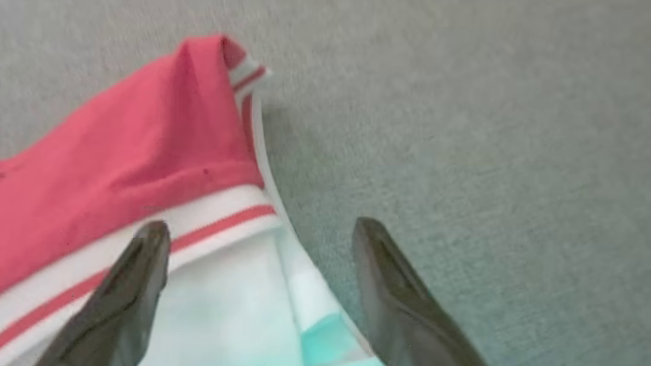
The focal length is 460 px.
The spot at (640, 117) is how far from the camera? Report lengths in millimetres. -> 183 mm
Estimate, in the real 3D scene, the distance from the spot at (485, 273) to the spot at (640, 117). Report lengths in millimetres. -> 88 mm
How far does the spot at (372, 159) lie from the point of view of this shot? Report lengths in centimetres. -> 17.0 cm
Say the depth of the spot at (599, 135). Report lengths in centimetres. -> 17.8 cm
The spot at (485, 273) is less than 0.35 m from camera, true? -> yep
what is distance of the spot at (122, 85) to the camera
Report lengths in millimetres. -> 139 mm
